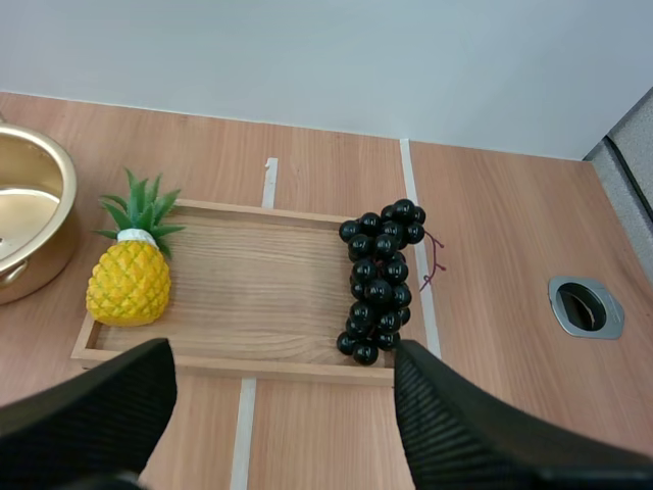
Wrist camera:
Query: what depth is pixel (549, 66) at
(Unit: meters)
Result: 0.428
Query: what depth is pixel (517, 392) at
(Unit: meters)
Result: 0.357
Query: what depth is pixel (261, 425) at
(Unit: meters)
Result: 0.311
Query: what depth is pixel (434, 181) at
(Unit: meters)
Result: 0.483
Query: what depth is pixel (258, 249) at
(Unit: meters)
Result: 0.385
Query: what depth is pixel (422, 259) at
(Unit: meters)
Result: 0.418
